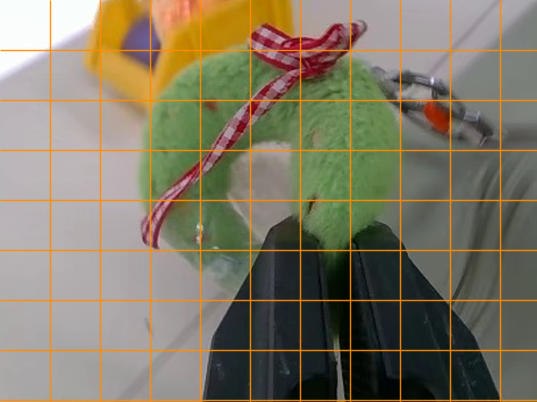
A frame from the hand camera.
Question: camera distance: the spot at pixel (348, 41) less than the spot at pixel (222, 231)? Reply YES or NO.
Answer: YES

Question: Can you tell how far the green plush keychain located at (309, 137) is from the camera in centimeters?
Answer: 9.1 cm

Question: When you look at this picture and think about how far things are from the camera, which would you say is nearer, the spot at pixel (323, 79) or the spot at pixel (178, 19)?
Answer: the spot at pixel (323, 79)

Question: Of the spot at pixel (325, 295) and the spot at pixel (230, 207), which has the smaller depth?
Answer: the spot at pixel (325, 295)

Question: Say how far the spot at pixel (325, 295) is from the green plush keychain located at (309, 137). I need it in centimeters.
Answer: 3.2 cm

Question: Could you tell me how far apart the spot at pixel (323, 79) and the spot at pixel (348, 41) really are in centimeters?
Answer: 0.8 cm

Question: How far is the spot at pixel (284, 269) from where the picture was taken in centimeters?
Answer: 7.4 cm

